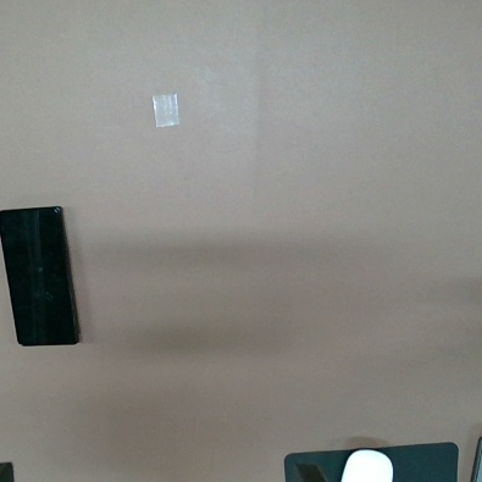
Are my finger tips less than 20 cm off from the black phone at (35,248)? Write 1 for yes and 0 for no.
0
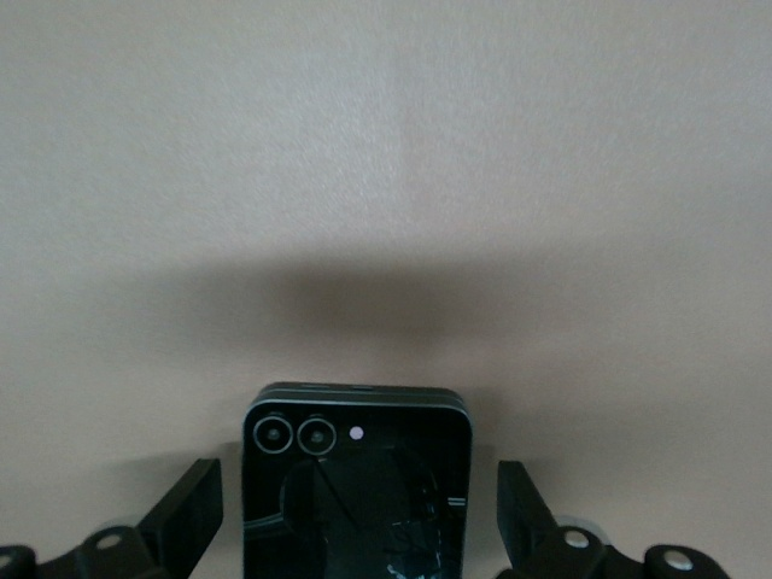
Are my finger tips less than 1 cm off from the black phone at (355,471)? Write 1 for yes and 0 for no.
0
